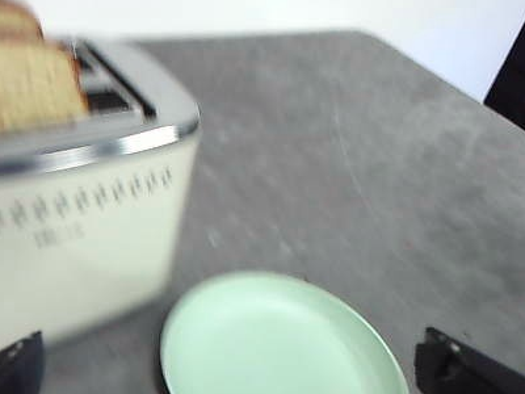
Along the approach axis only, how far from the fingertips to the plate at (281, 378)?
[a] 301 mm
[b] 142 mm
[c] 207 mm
[a] 301 mm
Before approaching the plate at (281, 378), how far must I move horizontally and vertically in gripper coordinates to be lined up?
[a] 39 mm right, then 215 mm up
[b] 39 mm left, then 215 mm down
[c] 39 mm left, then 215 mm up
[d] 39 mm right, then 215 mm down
[d] 39 mm right, then 215 mm down
